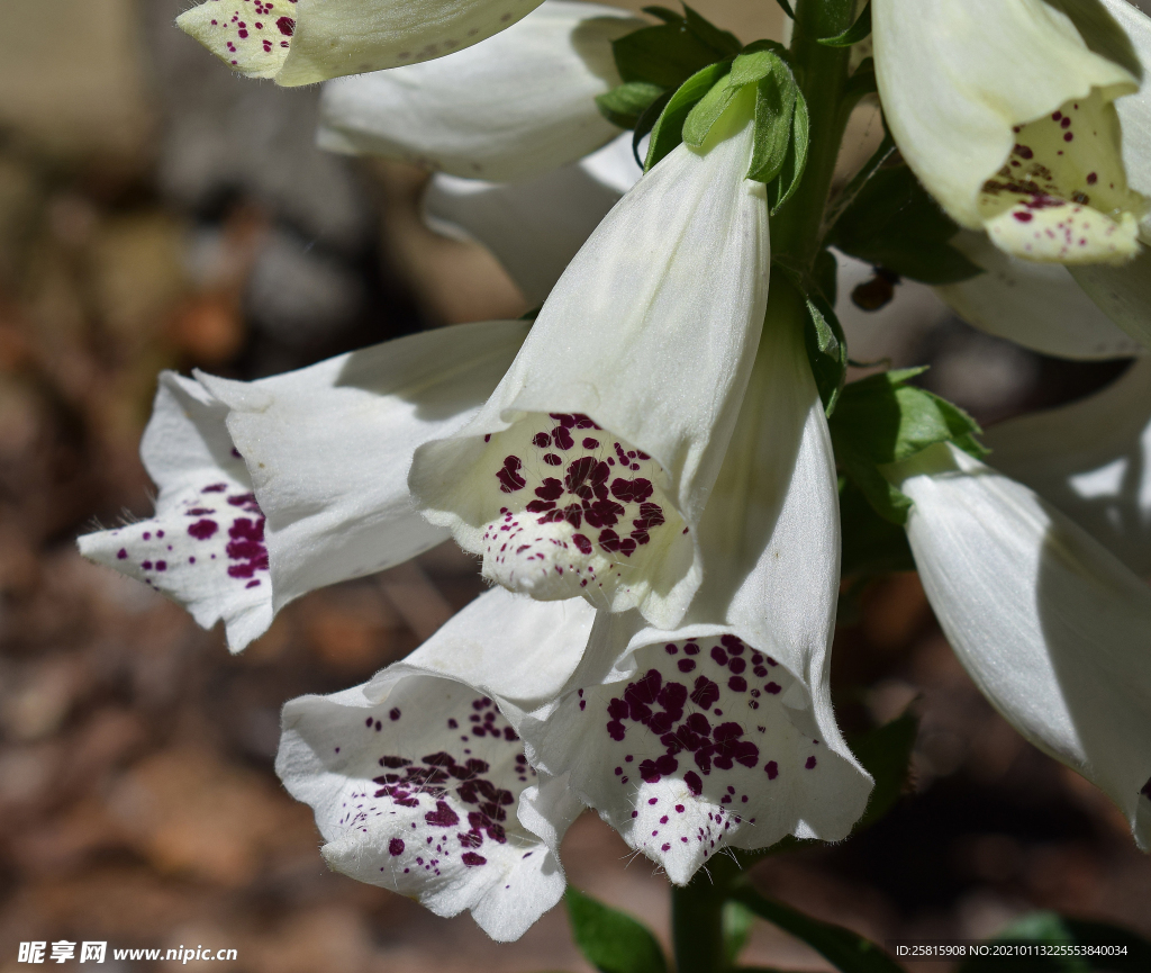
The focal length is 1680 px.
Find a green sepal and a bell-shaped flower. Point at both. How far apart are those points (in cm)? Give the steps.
Green sepal: pixel (894, 433), depth ≈ 16.2 cm
Bell-shaped flower: pixel (727, 660), depth ≈ 15.1 cm
Gap across the image ≈ 2.7 cm
Depth gap = 16.2 − 15.1 = 1.1 cm
Total distance = √(gap across the image² + depth gap²) = √(2.7² + 1.1²) = 2.9 cm
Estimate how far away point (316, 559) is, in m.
0.160
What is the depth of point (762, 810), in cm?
14.9
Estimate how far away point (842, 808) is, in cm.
14.6
